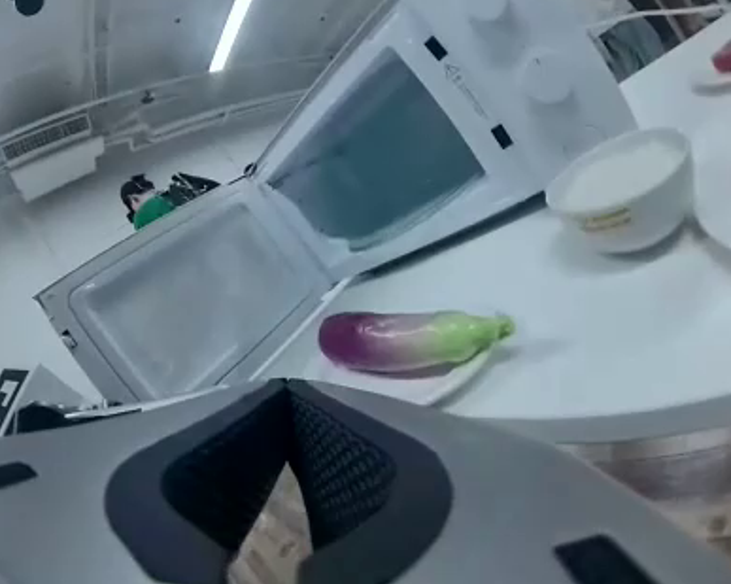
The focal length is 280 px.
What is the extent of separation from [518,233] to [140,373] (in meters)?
0.43

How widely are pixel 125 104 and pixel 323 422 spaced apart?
3627mm

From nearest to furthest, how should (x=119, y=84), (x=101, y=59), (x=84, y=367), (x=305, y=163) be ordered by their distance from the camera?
(x=84, y=367), (x=305, y=163), (x=101, y=59), (x=119, y=84)

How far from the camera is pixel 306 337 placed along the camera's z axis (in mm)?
393

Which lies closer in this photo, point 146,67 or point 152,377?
point 152,377

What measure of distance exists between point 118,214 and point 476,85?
3433 millimetres

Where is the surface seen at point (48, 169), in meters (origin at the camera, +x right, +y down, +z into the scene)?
(-2.832, -1.042, 1.403)

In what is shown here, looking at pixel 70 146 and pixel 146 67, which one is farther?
pixel 146 67

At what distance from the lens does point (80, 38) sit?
980 mm

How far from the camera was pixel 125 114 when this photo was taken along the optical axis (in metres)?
1.98

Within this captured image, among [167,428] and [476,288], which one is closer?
[167,428]

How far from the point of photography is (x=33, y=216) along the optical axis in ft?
5.12

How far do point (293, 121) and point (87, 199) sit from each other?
10.967 ft

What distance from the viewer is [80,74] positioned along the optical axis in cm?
125.7

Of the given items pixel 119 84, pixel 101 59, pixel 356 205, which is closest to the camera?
pixel 356 205

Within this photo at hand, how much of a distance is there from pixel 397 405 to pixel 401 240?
0.953 feet

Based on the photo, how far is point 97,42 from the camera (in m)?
1.15

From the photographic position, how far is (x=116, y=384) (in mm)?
235

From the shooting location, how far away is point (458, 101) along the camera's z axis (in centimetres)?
23.9

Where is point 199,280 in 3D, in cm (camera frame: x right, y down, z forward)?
(-21.4, -1.0, 32.9)

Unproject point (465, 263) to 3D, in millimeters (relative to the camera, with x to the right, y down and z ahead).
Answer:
(105, -28, 302)

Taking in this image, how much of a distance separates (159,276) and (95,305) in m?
0.09

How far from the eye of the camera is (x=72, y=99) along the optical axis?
1.39 metres
